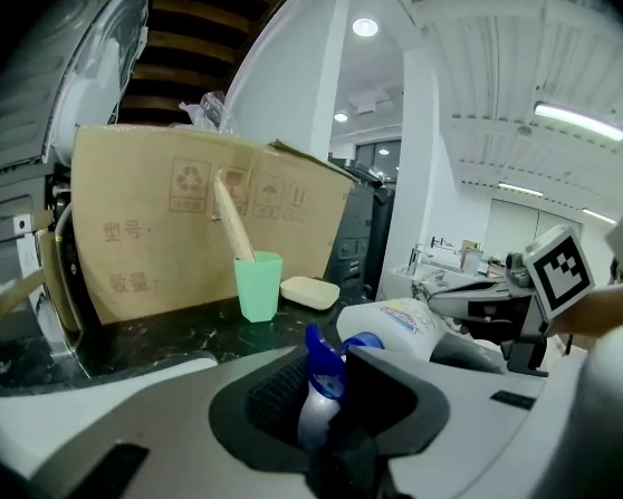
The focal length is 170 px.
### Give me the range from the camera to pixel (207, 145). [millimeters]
About 192 millimeters.

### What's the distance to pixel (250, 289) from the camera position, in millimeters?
About 219 millimeters.

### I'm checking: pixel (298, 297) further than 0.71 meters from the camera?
No.

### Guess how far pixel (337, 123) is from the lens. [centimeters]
About 515.6 centimeters.

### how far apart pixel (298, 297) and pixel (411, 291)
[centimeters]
About 57.4 centimeters.

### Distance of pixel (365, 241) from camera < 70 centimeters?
No.

